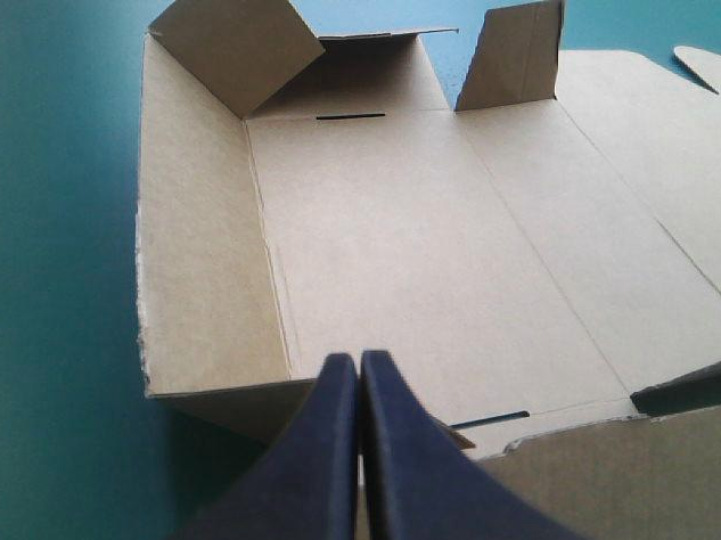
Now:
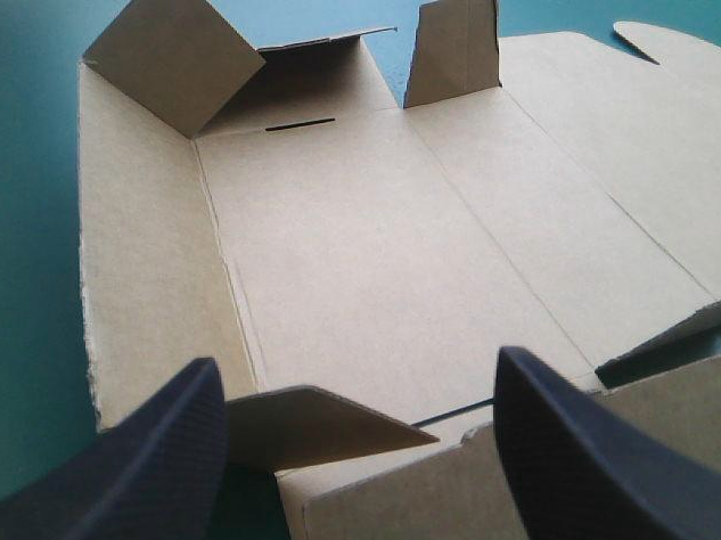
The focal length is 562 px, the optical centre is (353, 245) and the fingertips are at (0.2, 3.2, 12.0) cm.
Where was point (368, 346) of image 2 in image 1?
[403, 344]
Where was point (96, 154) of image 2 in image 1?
[156, 124]
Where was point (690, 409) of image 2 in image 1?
out of view
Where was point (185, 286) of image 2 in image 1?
[230, 264]
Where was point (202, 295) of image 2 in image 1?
[245, 275]
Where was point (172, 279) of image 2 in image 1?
[219, 256]
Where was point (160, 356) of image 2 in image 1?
[204, 329]
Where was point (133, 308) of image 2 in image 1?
[183, 279]
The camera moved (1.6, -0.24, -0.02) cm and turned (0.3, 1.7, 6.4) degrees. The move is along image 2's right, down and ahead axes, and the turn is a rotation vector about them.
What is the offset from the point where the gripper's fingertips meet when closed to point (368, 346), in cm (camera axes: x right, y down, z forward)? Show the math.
Same point in image 1: (403, 344)
Lens distortion: small
Corrected for the turn = (403, 344) rotated by (-0.3, -1.7, -6.4) degrees = (397, 342)
Parallax in x = 397 - 368 = 29 px
Pixels from centre = 397 - 353 = 44 px
Depth = (focal length * move right - pixels from centre * move ahead) / parallax = (562 * 1.6 - 44 * (-0.02)) / 29 = (899.2 - (-0.88)) / 29 = 900.08 / 29 = 31.0 cm
Right of the camera = (x - centre x) * depth / focal length = (368 - 353) * 31.0 / 562 = 0.8 cm
Down from the camera = (y - centre y) * depth / focal length = (346 - 245) * 31.0 / 562 = 5.6 cm
From the fingertips = (right, down, depth) - fingertips = (0.8, 5.6, 31.0) - (0.2, 3.2, 12.0) = (0.6, 2.4, 19.0) cm
Is that point where the fingertips would close? no
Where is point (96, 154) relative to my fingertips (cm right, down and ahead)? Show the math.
Same point in image 1: (156, 124)
Lens distortion: small
Corrected for the turn = (156, 124) rotated by (-0.3, -1.7, -6.4) degrees = (125, 150)
Parallax in x = 125 - 96 = 29 px
Pixels from centre = 125 - 353 = -228 px
Depth = (focal length * move right - pixels from centre * move ahead) / parallax = (562 * 1.6 - (-228) * (-0.02)) / 29 = (899.2 - 4.56) / 29 = 894.64 / 29 = 30.8 cm
Right of the camera ~ -13.9 cm
Down from the camera ~ -5.0 cm
From the fingertips = (right, down, depth) - fingertips = (-13.9, -5.0, 30.8) - (0.2, 3.2, 12.0) = (-14.1, -8.2, 18.8) cm
Is that point where the fingertips would close? no
